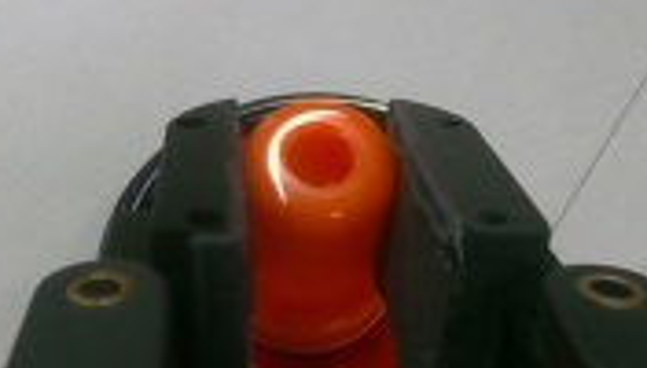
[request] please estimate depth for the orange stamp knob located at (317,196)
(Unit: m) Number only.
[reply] 0.101
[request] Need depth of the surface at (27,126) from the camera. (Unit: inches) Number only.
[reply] 5.8
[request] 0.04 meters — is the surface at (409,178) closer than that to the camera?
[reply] nope
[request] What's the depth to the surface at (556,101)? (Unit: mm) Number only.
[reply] 159
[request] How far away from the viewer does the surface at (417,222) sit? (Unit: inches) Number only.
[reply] 3.7
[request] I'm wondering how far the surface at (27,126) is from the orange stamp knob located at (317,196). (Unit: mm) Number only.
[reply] 73
